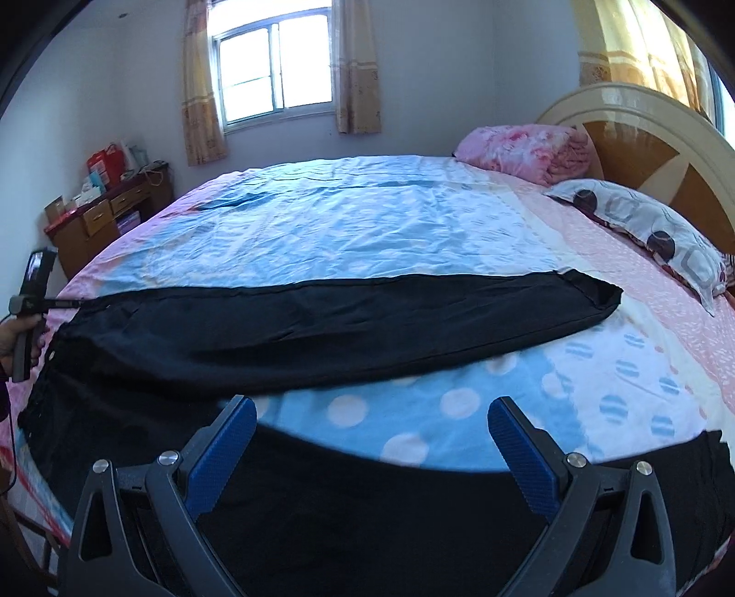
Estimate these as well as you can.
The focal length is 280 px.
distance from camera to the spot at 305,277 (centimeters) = 36.9
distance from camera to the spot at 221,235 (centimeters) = 52.9
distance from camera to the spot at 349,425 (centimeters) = 20.3
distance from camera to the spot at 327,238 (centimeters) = 45.8
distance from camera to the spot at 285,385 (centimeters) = 22.9
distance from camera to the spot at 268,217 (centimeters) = 58.2
